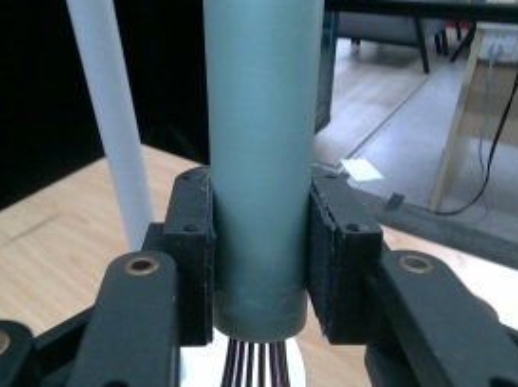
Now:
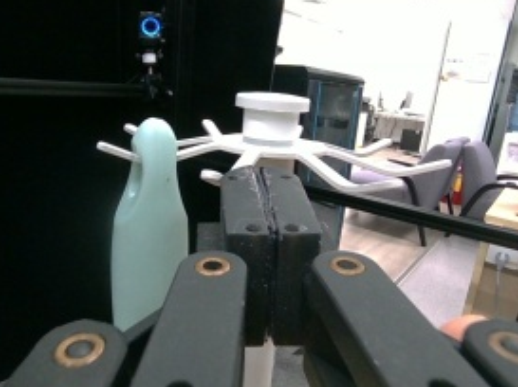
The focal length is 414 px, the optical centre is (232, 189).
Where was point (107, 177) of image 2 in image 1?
hidden
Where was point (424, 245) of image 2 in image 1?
[427, 72]
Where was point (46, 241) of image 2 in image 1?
[28, 92]
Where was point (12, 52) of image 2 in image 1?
out of view
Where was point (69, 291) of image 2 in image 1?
[64, 141]
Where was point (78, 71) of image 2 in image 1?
out of view
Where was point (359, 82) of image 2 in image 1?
out of view
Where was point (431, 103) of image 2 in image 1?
out of view
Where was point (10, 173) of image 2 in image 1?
out of view
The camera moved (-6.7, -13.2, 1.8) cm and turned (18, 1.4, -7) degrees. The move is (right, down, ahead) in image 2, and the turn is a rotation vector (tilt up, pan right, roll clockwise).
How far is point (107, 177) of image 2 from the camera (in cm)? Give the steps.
In image 1: hidden, so can't triangulate
Depth ~ 136.2 cm
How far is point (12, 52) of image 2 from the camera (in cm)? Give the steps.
In image 1: out of view, so can't triangulate
Depth ~ 104.2 cm
